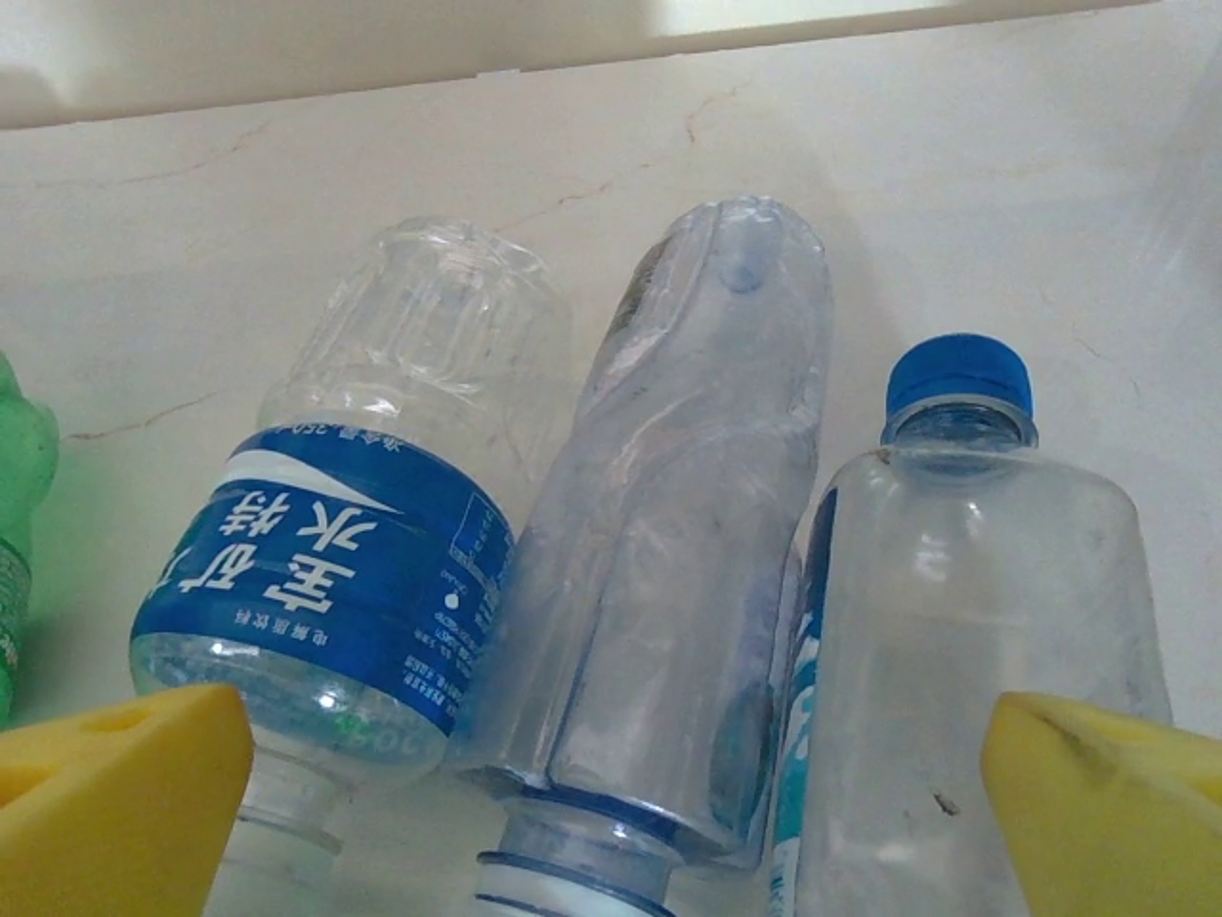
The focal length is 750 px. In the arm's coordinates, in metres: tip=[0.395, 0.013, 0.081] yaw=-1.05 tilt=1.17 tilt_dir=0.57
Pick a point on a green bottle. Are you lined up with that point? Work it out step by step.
Green bottle: at (27, 425)
Where the gripper would land if lowered vertically: (631, 776)
Gap right in the picture ~ -0.165 m
Gap up in the picture ~ 0.102 m
Picture right, in the arm's axes = (cos(yaw), sin(yaw)) = (cos(-1.05), sin(-1.05)) = (0.498, -0.867)
Picture up, in the arm's axes = (-sin(yaw), cos(yaw)) = (0.867, 0.498)
Move = gap right * picture right + gap up * picture up = -0.165 * (0.498, -0.867) + 0.102 * (0.867, 0.498) = (0.006, 0.194) m
Target = tip + move = (0.395, 0.013) + (0.006, 0.194) = (0.401, 0.207) m
Distance to move = sqrt(0.006**2 + 0.194**2) = 0.194 m
Lined up (within 0.02 m)? 0.194 >= 0.02, so no
